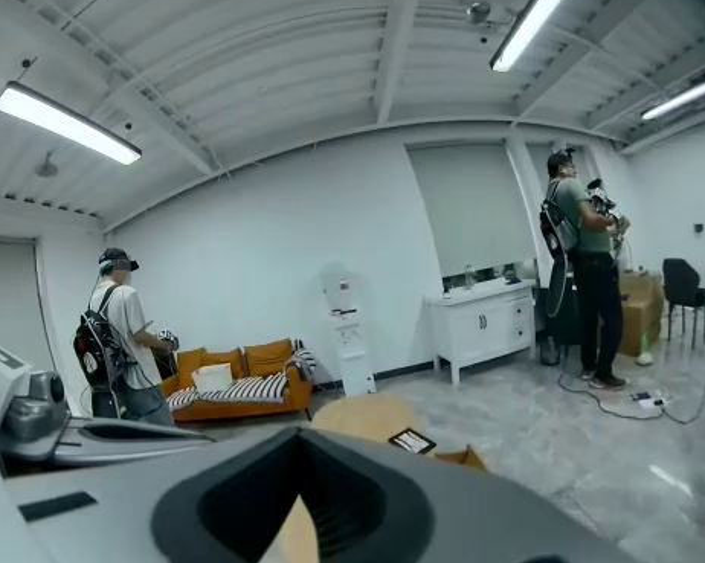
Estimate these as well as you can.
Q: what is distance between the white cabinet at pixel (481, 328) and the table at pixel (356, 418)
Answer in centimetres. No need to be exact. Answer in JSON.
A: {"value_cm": 152}
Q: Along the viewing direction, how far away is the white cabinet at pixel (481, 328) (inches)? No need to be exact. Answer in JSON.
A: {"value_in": 77}
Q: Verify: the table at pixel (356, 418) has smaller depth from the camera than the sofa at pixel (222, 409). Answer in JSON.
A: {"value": true}
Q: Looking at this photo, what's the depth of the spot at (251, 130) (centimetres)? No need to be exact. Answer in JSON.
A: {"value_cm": 197}
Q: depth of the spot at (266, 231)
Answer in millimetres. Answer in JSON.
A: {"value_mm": 2274}
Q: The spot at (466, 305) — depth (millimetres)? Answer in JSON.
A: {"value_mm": 1955}
